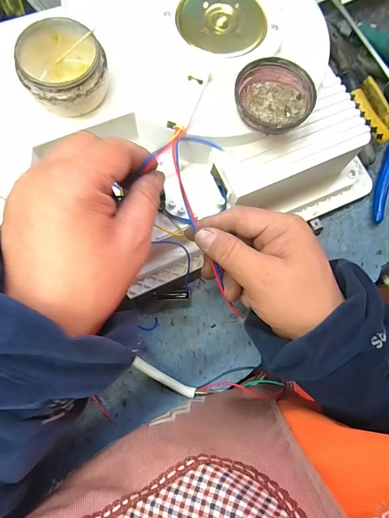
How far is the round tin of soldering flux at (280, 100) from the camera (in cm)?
26.3
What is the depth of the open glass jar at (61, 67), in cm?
24.5
